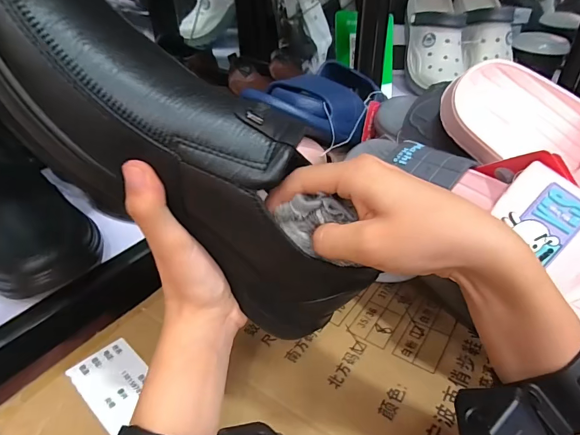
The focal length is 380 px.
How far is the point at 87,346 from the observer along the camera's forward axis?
0.35m

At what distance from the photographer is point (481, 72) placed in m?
0.35

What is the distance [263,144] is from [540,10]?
4.127 feet

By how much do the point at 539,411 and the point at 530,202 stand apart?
0.480ft

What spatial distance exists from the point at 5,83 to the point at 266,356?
0.892 feet

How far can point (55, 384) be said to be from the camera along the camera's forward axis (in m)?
0.32

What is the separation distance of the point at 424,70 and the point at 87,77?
725 mm

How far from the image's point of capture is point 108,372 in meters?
0.33

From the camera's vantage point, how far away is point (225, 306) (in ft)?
0.81

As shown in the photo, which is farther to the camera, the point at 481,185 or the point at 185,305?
the point at 481,185

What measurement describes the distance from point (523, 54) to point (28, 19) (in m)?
0.94

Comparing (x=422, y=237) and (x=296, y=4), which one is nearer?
(x=422, y=237)

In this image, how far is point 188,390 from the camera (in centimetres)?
22.4

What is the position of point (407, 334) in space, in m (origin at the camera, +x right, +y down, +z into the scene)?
(0.118, 0.118, 0.370)

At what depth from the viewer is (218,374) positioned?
242 mm

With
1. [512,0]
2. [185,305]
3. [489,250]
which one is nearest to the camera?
[489,250]

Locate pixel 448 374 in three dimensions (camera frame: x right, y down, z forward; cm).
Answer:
(14.4, 14.3, 32.9)

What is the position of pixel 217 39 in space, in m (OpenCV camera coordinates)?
(-0.187, -0.472, 1.084)

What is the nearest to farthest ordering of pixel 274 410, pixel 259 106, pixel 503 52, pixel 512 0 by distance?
pixel 259 106, pixel 274 410, pixel 503 52, pixel 512 0

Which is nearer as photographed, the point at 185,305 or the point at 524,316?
the point at 524,316

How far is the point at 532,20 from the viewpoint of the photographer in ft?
3.53

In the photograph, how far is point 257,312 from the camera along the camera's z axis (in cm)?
26.4

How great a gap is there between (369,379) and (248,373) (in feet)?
0.36
